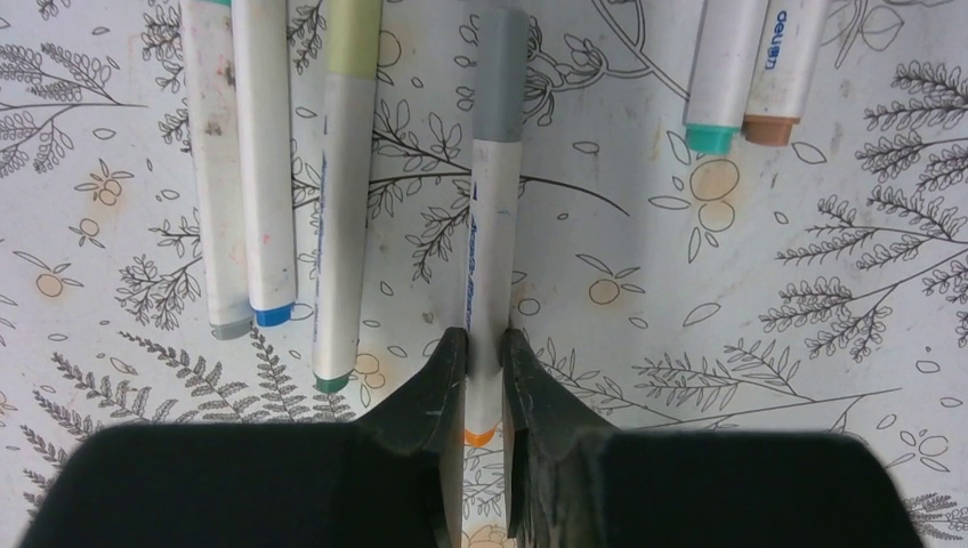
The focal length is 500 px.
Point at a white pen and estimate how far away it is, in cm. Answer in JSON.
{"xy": [260, 45], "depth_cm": 12.0}
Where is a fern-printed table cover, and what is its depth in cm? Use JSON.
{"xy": [741, 284], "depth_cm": 14.1}
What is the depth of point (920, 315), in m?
0.140
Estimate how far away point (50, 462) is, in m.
0.184
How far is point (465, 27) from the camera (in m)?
0.124
